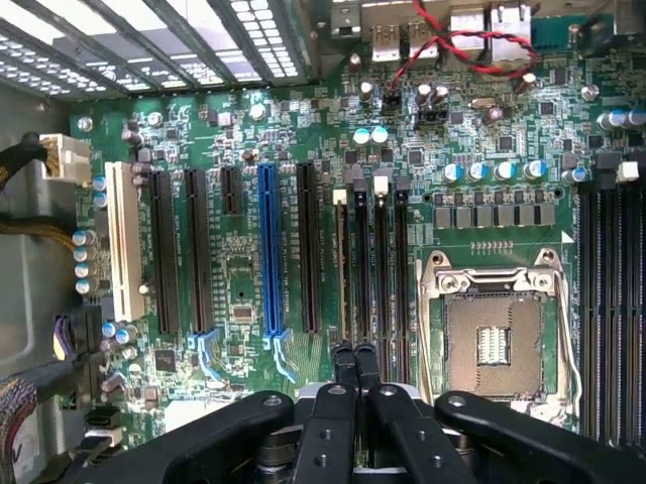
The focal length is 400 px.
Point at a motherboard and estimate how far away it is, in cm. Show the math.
Pixel: (265, 227)
Endpoints: (76, 242), (579, 223)
Apparent span = √((579 - 76)² + (242 - 223)²) = 503 px
True span ≈ 26.9 cm
Depth = focal length × true span / apparent span = 400 × 26.9 / 503 = 21.4 cm
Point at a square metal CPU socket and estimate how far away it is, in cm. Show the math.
Pixel: (508, 315)
Endpoints: (448, 345), (539, 345)
Apparent span = 539 - 448 = 91 px
True span ≈ 4.7 cm
Depth = focal length × true span / apparent span = 400 × 4.7 / 91 = 20.7 cm
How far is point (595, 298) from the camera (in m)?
0.20
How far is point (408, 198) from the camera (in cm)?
19.6
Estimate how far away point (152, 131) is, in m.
0.22
